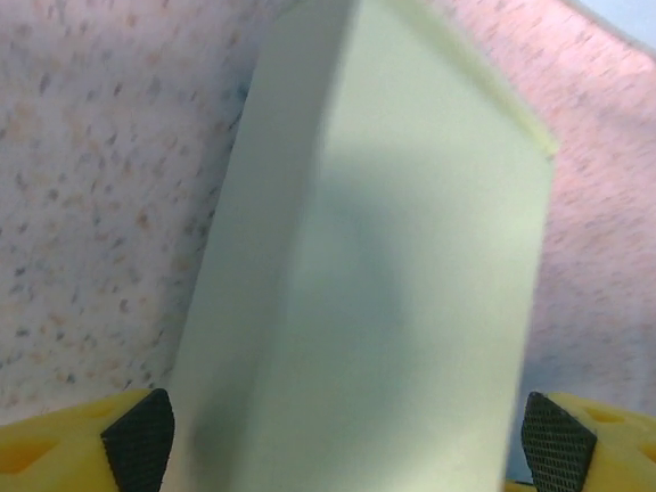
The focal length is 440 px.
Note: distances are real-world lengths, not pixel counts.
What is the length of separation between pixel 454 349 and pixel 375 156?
6.0 centimetres

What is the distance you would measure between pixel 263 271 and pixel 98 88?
0.250 feet

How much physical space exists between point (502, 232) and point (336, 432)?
3.13 inches

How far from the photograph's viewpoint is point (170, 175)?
0.438 feet

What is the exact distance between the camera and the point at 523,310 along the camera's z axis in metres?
0.147

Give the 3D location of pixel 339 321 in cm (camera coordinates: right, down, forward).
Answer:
(0.3, 1.7, 9.7)

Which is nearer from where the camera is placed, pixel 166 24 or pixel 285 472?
pixel 285 472

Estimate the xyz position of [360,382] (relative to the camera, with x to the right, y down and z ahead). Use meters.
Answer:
(0.008, 0.031, 0.102)

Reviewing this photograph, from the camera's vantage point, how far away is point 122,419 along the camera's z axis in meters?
0.076

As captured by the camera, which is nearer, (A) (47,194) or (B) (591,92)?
(A) (47,194)

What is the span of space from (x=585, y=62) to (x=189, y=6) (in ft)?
0.684

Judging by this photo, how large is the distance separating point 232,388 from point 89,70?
96 mm

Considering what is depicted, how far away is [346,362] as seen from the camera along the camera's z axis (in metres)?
0.099

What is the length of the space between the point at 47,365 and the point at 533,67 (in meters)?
0.232

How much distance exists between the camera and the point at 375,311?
104 millimetres

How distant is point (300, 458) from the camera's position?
0.302 ft

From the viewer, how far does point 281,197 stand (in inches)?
3.83

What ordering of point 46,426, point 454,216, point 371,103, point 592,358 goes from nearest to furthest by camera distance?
point 46,426, point 371,103, point 454,216, point 592,358

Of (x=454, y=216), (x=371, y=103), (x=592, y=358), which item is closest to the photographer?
(x=371, y=103)

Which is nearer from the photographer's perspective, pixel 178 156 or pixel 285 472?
pixel 285 472

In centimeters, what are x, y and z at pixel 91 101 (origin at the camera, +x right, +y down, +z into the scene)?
(-6.5, -4.0, 12.4)

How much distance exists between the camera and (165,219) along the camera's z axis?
0.435ft

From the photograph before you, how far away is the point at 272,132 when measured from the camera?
0.353 feet
